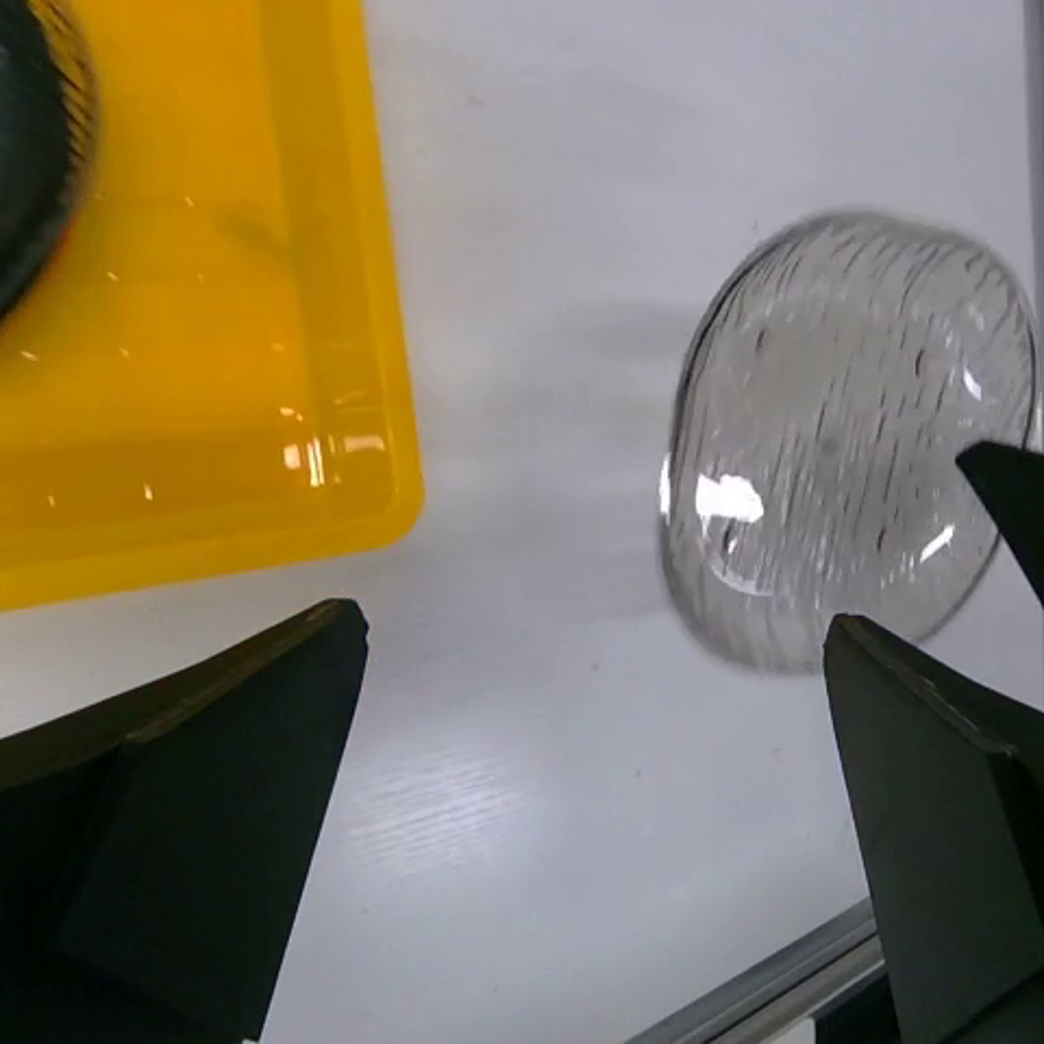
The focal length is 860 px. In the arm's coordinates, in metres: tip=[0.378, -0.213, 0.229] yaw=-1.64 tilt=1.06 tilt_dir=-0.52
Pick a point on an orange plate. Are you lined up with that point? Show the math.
Orange plate: at (185, 407)
Going straight down, the gripper lands at: (263, 581)
Gap right in the picture ≈ -0.028 m
Gap up in the picture ≈ 0.061 m
Picture right, in the arm's axes = (cos(yaw), sin(yaw)) = (cos(-1.64), sin(-1.64)) = (-0.069, -0.998)
Picture up, in the arm's axes = (-sin(yaw), cos(yaw)) = (0.998, -0.069)
Move = gap right · picture right + gap up · picture up = -0.028 · (-0.069, -0.998) + 0.061 · (0.998, -0.069) = (0.063, 0.024) m
Target = tip + move = (0.378, -0.213) + (0.063, 0.024) = (0.441, -0.189) m
Length of the move = √(0.063² + 0.024²) = 0.067 m
Lined up (within 0.02 m)? 0.067 ≥ 0.02, so no
